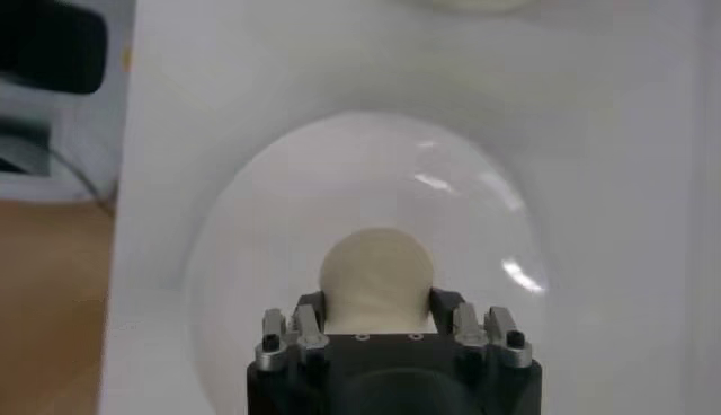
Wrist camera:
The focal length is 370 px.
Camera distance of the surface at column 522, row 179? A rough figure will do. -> 14in.
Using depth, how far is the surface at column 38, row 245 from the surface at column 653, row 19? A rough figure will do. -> 49in.
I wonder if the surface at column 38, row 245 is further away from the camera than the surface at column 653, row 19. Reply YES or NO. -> YES.
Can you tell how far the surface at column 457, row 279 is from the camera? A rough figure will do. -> 14in.
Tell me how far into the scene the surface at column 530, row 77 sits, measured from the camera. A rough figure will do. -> 15in.
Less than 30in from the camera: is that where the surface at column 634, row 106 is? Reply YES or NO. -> YES.
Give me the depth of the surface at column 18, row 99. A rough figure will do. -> 28in.
